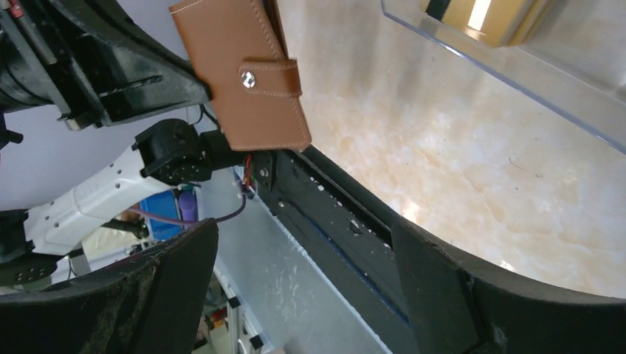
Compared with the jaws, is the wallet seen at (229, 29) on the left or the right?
left
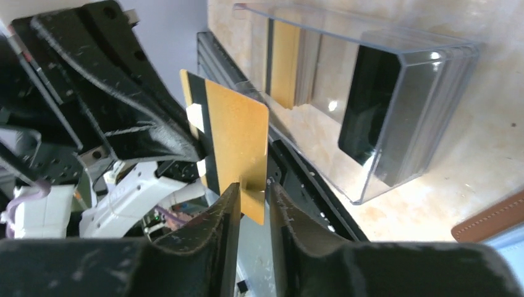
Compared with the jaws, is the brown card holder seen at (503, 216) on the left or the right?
right
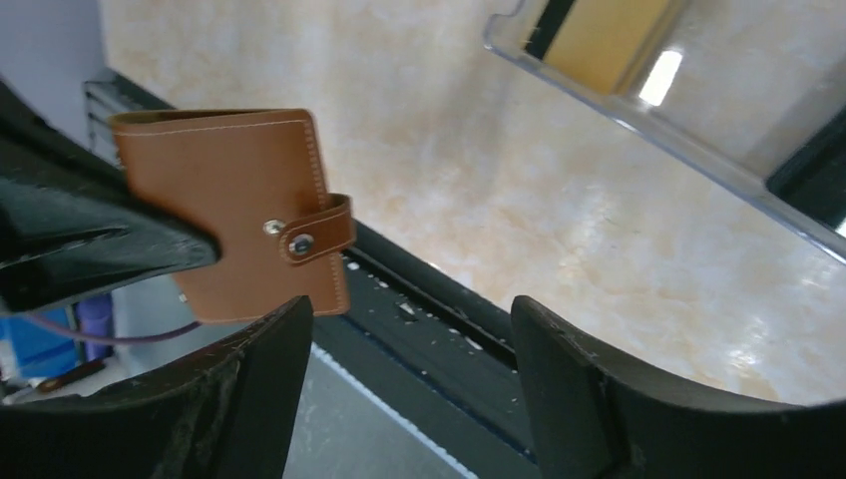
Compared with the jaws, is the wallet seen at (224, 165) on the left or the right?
left
